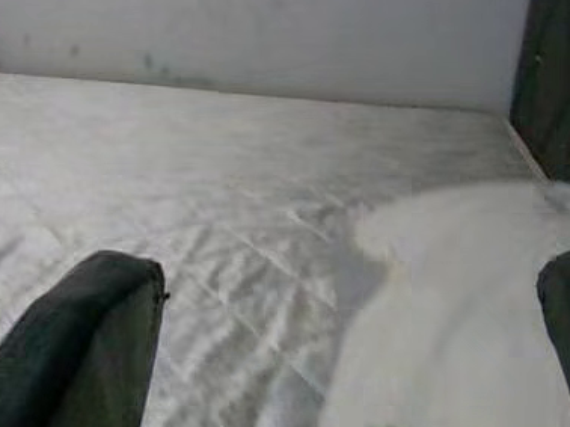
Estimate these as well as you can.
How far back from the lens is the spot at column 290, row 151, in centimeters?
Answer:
108
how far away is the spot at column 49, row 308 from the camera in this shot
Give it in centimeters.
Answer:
7
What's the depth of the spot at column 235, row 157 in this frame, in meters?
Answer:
1.05
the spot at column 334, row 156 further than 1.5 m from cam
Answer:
no
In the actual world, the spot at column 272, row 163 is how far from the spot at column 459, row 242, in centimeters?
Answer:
59
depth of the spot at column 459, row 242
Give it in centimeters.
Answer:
46
